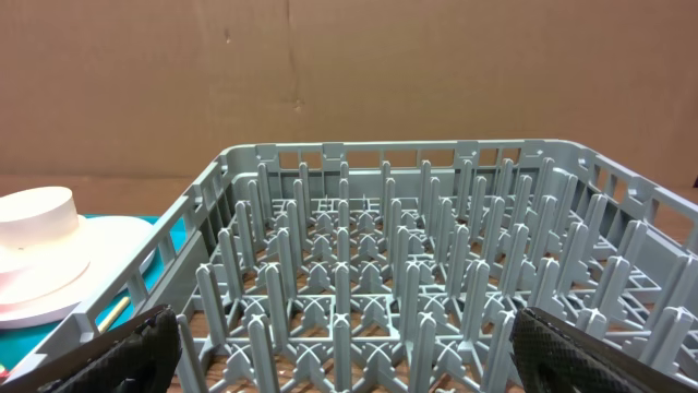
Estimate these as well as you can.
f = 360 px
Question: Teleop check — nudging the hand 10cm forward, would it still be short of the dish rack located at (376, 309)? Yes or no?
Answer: Yes.

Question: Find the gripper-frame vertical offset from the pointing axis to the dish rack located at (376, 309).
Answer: Down by 15.5cm.

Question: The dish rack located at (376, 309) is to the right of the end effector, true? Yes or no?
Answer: Yes.

